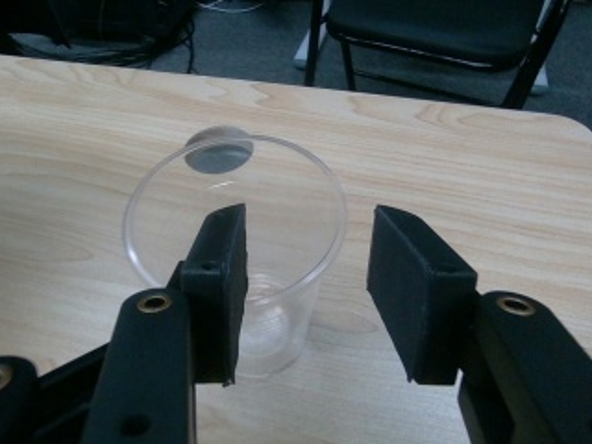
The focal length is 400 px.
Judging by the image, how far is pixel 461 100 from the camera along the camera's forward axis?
3.967ft

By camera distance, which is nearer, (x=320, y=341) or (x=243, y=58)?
(x=320, y=341)

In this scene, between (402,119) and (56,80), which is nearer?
(402,119)

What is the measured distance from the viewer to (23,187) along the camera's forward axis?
0.260 metres

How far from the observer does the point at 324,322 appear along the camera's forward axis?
0.660ft

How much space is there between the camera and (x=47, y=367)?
18.6 cm

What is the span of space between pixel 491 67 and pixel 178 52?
120.1cm

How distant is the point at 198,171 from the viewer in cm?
14.9

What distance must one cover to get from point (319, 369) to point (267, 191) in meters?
0.087

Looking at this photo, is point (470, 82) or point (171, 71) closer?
point (470, 82)

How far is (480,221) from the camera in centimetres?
24.1

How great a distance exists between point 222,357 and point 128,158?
0.238 metres

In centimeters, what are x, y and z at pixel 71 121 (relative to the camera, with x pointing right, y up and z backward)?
(-17.7, 7.9, -30.4)

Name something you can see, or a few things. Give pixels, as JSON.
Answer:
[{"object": "clear plastic cup", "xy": [285, 278]}]

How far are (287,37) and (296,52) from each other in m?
0.111

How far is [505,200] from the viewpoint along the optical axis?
9.83 inches

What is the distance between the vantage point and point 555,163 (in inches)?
10.59

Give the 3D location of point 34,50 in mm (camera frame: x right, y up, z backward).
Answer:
(-906, 593, -1322)
